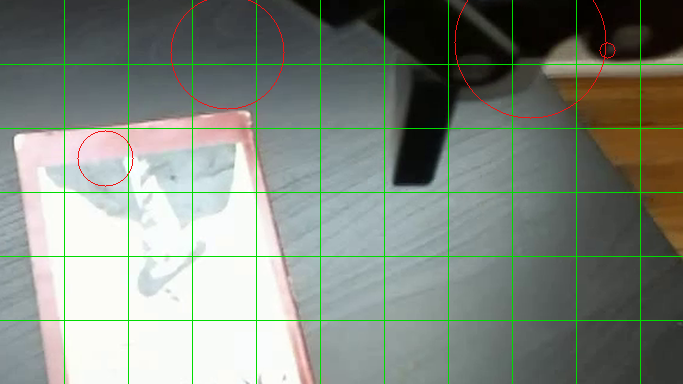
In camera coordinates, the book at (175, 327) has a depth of 0.378 metres.
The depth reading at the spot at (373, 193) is 0.424 metres.
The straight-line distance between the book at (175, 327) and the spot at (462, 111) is 0.184 metres.
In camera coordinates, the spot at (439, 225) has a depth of 0.421 metres.
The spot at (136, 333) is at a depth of 0.375 metres.
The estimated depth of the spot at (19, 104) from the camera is 0.417 metres.
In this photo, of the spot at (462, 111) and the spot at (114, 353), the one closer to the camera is the spot at (114, 353).
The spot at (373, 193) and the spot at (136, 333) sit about 0.130 metres from each other.
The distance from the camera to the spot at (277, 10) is 0.464 metres.
